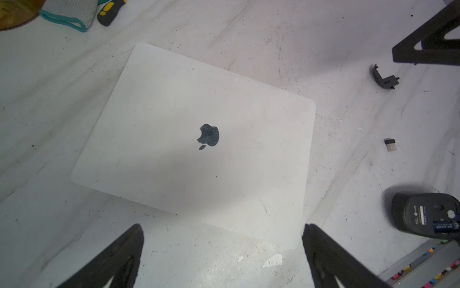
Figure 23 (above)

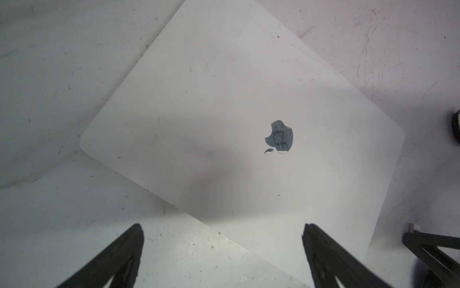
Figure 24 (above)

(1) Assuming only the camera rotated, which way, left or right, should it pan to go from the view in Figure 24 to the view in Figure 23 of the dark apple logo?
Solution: right
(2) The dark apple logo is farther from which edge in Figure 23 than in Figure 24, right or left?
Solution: right
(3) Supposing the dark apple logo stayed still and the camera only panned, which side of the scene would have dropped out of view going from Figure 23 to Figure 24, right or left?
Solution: right
